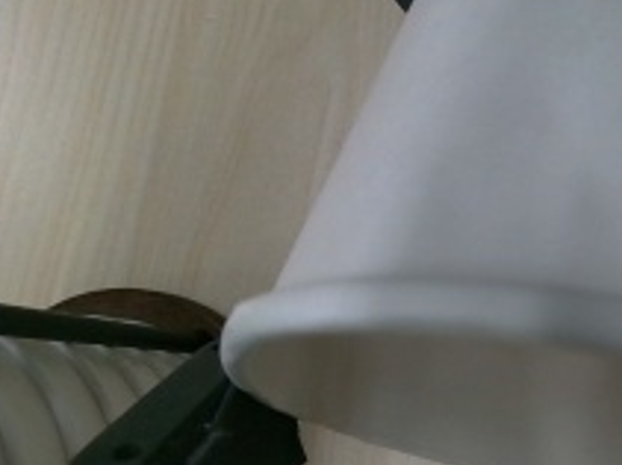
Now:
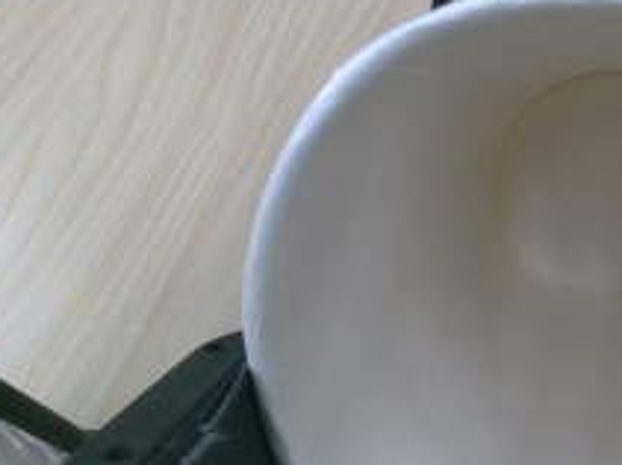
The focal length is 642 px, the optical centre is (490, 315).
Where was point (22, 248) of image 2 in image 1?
[4, 89]
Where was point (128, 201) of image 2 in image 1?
[98, 15]
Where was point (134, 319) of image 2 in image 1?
[138, 159]
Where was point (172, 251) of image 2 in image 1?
[159, 73]
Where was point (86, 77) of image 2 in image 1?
out of view
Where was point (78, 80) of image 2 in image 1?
out of view
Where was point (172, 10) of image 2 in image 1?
out of view
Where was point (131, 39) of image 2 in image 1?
out of view
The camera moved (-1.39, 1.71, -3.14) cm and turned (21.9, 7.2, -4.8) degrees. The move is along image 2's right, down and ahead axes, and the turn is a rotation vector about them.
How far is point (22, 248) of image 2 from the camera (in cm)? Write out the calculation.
Match in image 1: (4, 89)
Lens distortion: too large to triangulate
Estimated depth ≈ 25.9 cm
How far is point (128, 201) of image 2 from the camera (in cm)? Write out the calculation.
Match in image 1: (98, 15)
Lens distortion: small
Corrected for the turn = (98, 15) rotated by (-21.9, -7.2, 4.8) degrees = (45, 234)
Shift in x = 45 − 128 = -83 px
Pixels from centre = 45 − 490 = -445 px
Depth = (focal length × move right − pixels from centre × move ahead) / shift = (642 × (-1.39) − (-445) × (-3.14)) / (-83) = (-892.38 − 1397.3) / (-83) = -2289.68 / (-83) = 27.6 cm
